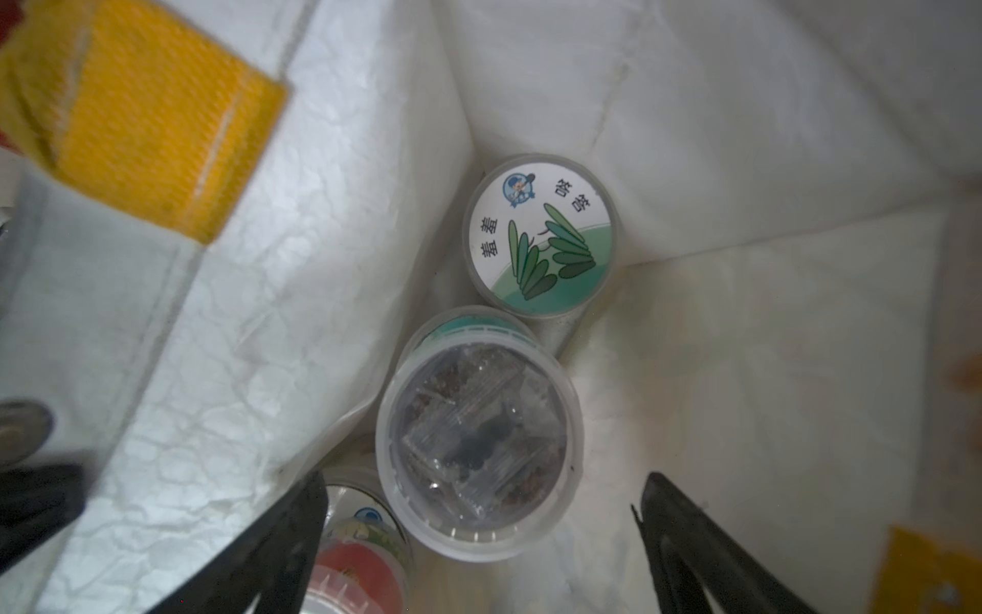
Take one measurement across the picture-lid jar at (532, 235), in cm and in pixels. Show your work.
True size ≈ 8.0 cm
Endpoints: (475, 195), (605, 285)
Size in pixels = √((605 - 475)² + (285 - 195)²) = 158 px
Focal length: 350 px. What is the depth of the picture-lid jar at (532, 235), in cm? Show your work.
Depth = focal length × true size / size in pixels = 350 × 8.0 / 158 = 17.7 cm
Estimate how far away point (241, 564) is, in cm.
6.4
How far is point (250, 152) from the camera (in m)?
0.08
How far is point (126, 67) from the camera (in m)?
0.06
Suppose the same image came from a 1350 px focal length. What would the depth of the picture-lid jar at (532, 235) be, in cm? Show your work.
Depth = focal length × true size / size in pixels = 1350 × 8.0 / 158 = 68.4 cm
